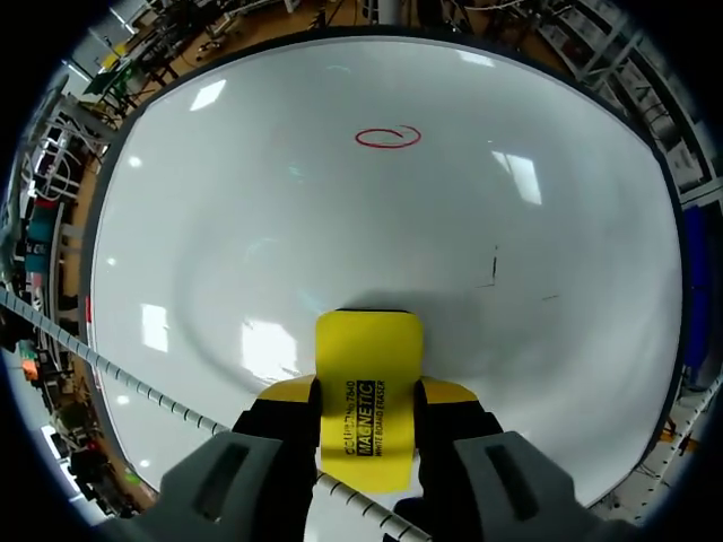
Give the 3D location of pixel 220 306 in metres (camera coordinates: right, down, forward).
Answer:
(-0.097, 0.020, 0.136)

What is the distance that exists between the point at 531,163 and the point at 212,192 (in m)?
0.24

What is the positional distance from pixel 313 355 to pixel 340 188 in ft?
0.33

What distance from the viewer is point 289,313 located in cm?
13.3

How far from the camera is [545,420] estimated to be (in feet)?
0.38

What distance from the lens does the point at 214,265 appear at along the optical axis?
0.14 m

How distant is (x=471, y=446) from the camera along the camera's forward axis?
0.05 m

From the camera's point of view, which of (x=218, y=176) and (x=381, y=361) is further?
(x=218, y=176)

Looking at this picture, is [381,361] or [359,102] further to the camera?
[359,102]

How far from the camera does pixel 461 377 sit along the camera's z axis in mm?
123

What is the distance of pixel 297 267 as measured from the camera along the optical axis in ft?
0.44

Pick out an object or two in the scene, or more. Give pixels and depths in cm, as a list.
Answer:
- yellow eraser (368, 367): 9.7 cm
- small dark stroke (494, 267): 12.8 cm

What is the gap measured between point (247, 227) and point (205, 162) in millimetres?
86

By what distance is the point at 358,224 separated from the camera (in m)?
0.13

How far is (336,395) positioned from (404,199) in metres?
0.11

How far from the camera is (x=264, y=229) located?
138 millimetres

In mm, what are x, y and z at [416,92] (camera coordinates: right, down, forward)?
(38, -143, 141)
